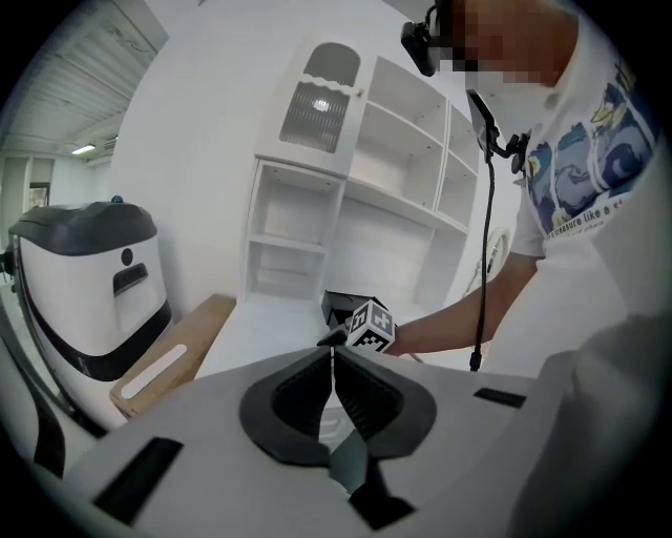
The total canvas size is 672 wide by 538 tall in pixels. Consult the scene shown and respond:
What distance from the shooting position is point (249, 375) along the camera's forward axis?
6.4 cm

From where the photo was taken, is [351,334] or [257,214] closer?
[351,334]

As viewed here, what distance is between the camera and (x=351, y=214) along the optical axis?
759mm

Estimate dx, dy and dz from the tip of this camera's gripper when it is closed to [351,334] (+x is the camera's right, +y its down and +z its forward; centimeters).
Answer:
(2.7, 6.9, 17.4)

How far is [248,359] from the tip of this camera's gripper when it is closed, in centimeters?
34.3

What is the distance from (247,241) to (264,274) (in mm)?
299

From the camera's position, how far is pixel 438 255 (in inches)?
33.04

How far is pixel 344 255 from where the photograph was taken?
815 mm

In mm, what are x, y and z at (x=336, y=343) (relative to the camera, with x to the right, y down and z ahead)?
(9, 181, 370)

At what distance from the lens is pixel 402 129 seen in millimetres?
499

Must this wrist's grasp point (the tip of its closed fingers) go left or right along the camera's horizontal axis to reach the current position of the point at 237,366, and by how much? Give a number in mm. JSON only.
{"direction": "left", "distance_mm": 225}

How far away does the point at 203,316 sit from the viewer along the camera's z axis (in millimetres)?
501

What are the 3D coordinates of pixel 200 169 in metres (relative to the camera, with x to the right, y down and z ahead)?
(-0.621, -0.470, 0.537)

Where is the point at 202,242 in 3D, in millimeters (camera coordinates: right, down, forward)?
(-631, -133, 634)

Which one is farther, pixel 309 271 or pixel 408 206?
pixel 309 271

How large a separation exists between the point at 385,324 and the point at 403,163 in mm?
859

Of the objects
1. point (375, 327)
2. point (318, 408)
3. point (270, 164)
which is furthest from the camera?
point (270, 164)

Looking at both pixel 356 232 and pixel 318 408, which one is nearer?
pixel 318 408

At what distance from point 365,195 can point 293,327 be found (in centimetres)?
58.0

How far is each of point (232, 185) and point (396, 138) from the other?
774mm

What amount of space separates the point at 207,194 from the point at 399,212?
0.943m

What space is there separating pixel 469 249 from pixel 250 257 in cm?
148.0

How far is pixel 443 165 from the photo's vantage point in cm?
53.2

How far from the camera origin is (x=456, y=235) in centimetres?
73.3

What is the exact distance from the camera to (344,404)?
0.296 feet

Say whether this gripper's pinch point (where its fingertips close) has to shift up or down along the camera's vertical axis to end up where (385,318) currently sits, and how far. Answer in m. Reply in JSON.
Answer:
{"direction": "down", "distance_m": 0.042}

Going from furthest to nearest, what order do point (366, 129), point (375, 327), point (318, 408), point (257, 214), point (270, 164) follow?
point (366, 129) → point (257, 214) → point (270, 164) → point (375, 327) → point (318, 408)
